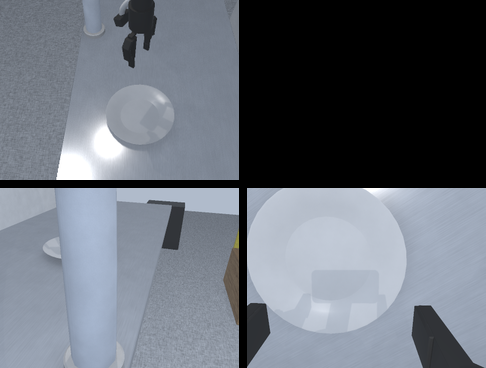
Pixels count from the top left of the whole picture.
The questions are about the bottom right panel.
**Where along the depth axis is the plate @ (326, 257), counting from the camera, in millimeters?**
around 328 millimeters

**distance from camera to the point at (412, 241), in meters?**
around 0.327 meters

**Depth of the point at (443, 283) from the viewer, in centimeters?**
around 35.1 centimeters

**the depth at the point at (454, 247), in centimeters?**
around 33.2 centimeters

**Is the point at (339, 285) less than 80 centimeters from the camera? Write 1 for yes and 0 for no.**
1

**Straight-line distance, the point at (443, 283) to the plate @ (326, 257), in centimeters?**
around 18.4 centimeters

